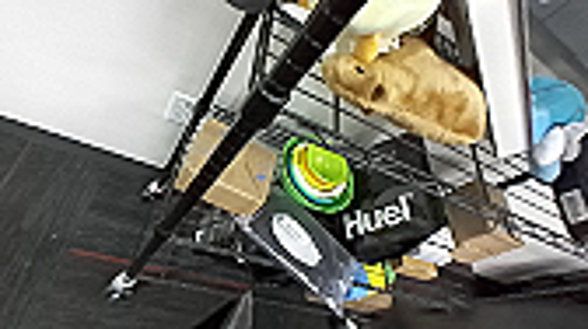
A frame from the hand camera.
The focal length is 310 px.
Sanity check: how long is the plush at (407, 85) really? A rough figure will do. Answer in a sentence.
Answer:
Measured end to end, the plush at (407, 85) is approximately 7 inches.
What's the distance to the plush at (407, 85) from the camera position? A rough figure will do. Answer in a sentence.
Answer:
The plush at (407, 85) appears at a camera distance of 12 inches.
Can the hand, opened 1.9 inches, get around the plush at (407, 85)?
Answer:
no
